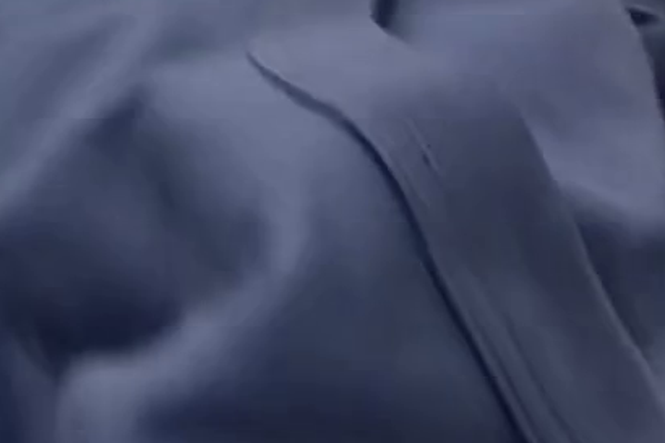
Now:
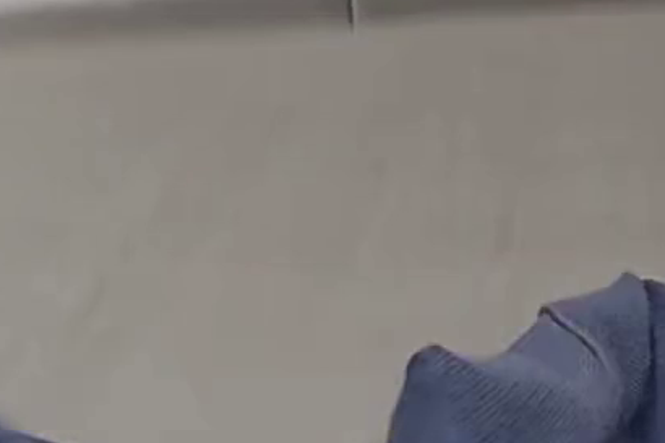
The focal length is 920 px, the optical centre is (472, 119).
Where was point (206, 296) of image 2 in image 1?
out of view
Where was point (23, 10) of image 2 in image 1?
out of view
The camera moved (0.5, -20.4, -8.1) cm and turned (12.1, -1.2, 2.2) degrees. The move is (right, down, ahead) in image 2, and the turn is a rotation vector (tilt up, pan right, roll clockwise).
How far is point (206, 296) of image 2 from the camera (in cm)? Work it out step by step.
In image 1: out of view, so can't triangulate
Depth: about 61.1 cm
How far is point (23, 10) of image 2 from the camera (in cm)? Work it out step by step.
In image 1: out of view, so can't triangulate
Depth: about 213.8 cm
